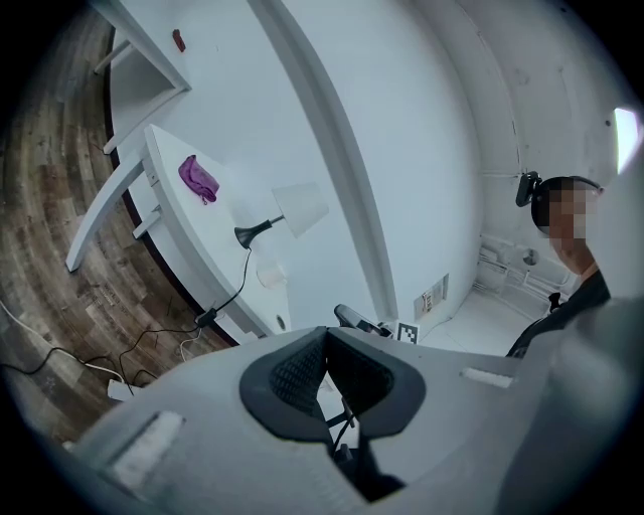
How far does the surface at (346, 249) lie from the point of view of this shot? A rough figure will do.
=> 41 inches
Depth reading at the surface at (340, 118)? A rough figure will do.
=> 27 inches
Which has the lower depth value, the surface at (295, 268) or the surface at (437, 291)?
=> the surface at (295, 268)
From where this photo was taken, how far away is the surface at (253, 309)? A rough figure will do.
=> 15 inches
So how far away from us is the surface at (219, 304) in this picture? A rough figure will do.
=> 14 inches
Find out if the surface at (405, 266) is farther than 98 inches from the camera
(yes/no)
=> no
